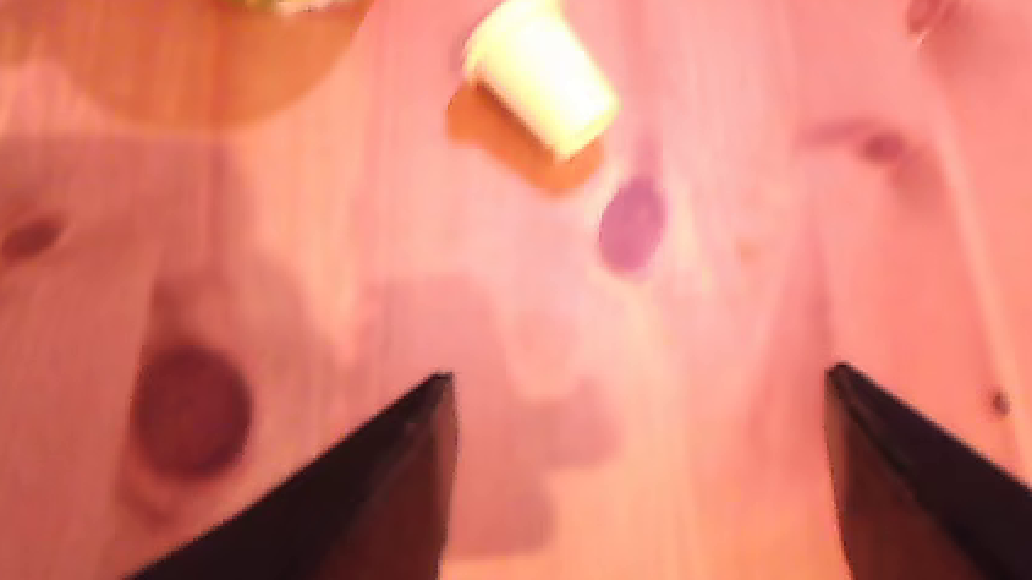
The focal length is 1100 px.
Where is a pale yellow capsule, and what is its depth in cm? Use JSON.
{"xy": [541, 74], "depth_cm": 32.1}
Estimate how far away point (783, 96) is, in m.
0.362
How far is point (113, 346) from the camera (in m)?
0.279
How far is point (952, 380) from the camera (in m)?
0.314
